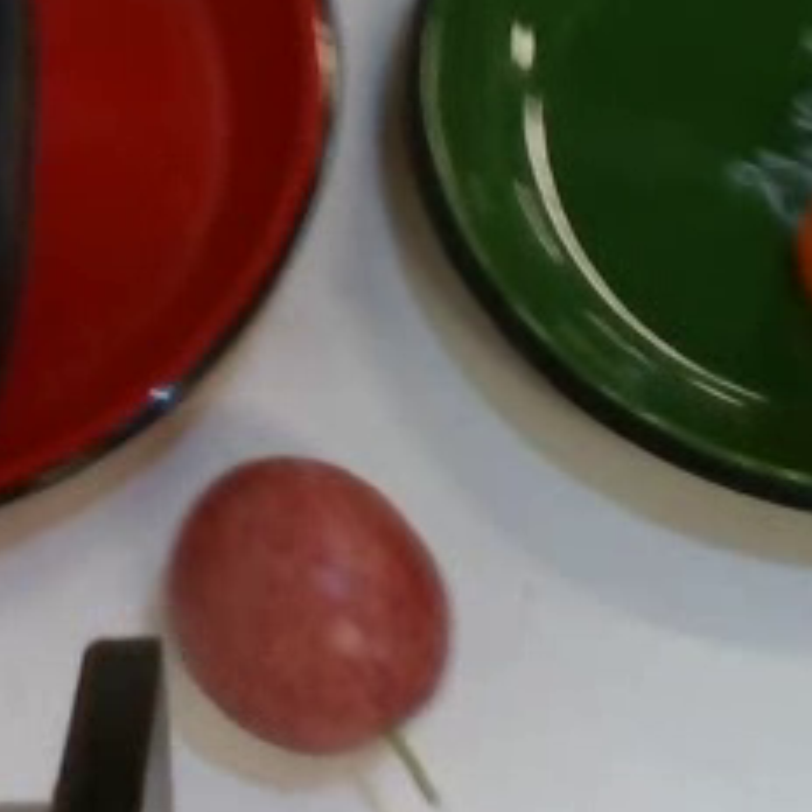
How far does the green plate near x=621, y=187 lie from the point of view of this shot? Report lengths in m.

0.53 m.

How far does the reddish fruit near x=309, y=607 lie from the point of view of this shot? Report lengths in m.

0.44 m.

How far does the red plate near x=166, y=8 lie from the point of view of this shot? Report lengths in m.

0.56 m.

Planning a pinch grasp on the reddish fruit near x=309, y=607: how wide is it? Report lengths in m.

0.07 m.

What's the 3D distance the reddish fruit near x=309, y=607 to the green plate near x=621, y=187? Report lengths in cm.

16 cm.

